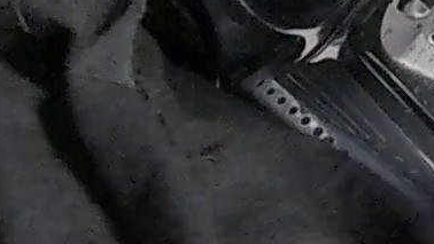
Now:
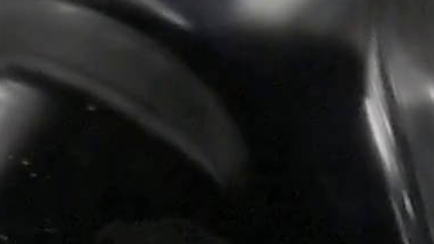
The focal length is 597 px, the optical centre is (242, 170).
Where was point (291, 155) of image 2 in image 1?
out of view
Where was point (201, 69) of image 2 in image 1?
out of view
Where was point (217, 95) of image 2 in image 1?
out of view
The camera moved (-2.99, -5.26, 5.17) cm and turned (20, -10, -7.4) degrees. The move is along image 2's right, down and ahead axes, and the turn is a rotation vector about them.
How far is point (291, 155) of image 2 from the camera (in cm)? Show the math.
Match in image 1: out of view, so can't triangulate
Estimated depth ≈ 20.5 cm
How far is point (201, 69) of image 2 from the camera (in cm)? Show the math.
Match in image 1: out of view, so can't triangulate
Estimated depth ≈ 18.8 cm
